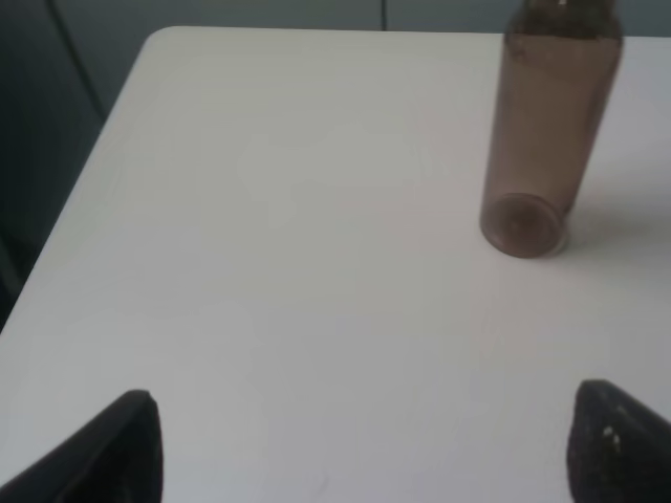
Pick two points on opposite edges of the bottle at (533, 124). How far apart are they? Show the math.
True size ≈ 5.8 cm
Endpoints: (494, 119), (597, 133)
Size in pixels = √((597 - 494)² + (133 - 119)²) = 104 px
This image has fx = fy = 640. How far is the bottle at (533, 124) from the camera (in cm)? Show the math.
Distance = focal length · true size / size in pixels = 640 · 5.8 / 104 = 35.7 cm
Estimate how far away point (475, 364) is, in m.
0.404
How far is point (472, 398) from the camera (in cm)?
38.9
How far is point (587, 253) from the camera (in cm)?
46.0
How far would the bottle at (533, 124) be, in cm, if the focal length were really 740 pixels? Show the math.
Distance = focal length · true size / size in pixels = 740 · 5.8 / 104 = 41.3 cm
